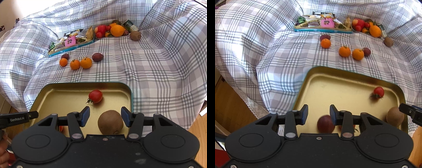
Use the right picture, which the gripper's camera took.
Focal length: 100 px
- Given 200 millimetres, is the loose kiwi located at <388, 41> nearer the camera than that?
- nope
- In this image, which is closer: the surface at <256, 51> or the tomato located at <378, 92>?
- the tomato located at <378, 92>
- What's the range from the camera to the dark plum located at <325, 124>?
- 180 millimetres
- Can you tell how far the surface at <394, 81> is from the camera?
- 276 millimetres
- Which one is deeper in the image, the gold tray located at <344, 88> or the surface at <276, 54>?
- the surface at <276, 54>
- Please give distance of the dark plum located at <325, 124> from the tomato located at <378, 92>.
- 169 millimetres
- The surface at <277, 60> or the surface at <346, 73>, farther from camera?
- the surface at <277, 60>
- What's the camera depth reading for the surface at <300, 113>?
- 107 millimetres
